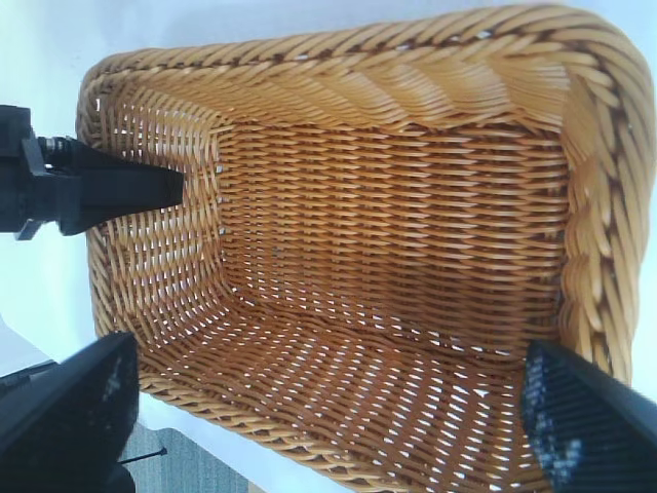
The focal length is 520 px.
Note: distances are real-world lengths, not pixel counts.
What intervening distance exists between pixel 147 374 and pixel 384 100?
0.208m

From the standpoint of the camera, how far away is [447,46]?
0.566ft

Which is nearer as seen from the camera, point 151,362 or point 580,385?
point 580,385

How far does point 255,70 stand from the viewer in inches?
9.15

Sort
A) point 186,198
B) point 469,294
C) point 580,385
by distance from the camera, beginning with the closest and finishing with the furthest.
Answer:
point 580,385 < point 469,294 < point 186,198

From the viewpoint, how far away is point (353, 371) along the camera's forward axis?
0.288 metres

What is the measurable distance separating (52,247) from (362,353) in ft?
1.320

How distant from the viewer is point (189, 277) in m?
0.367

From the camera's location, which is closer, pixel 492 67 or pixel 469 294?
pixel 492 67

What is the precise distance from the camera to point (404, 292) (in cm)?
29.7

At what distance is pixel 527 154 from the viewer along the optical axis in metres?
0.249

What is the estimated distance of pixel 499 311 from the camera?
26.8 centimetres

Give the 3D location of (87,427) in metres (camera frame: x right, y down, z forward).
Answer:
(-0.045, 0.035, 0.098)

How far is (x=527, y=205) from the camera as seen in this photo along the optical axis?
0.253 meters

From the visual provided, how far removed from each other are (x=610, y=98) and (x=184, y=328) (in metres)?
0.290

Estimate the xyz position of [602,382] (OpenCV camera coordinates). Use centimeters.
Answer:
(5.0, 2.7, 9.8)

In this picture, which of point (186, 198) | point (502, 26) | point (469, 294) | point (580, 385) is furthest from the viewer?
point (186, 198)

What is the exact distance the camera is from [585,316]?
0.155 metres

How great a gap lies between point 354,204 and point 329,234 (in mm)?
27

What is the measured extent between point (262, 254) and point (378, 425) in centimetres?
15.2

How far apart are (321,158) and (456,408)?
0.158 m

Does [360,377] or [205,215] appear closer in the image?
[360,377]

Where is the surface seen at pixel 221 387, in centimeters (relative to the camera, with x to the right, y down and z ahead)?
(-6.1, 8.4, 29.0)
